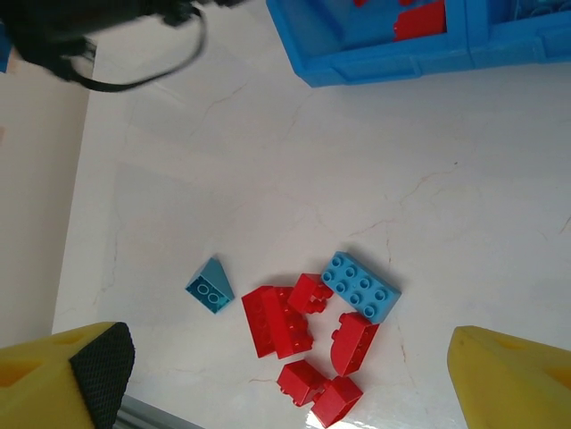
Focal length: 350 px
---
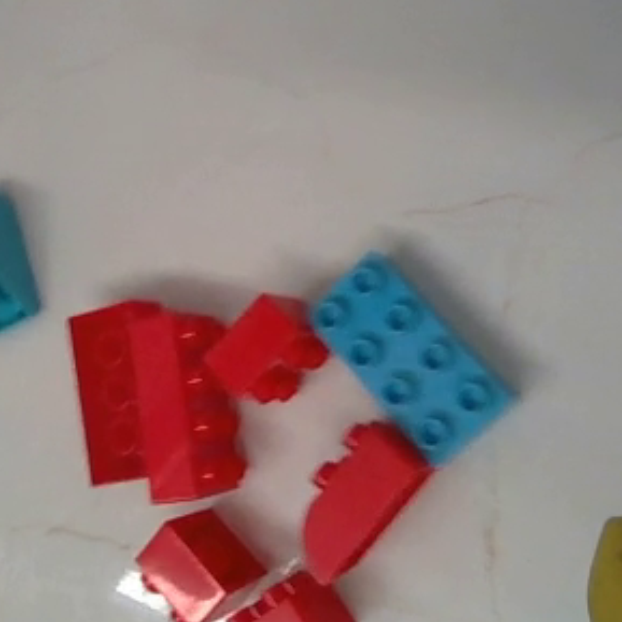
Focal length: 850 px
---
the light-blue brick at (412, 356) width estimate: 3.1 cm
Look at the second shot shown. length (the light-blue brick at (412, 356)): 6.4 cm
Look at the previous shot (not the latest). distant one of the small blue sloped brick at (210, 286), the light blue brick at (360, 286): The small blue sloped brick
